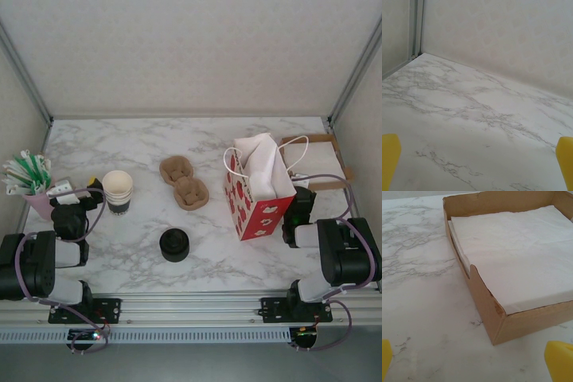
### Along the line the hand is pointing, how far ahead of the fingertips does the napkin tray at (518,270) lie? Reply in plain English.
Along the tool axis, the napkin tray at (518,270) sits beyond the tool tip by 10.5 cm.

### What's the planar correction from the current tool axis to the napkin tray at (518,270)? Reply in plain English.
Relative to where the gripper currently aims, the napkin tray at (518,270) lies 5.9 cm to the right and 1.4 cm up.

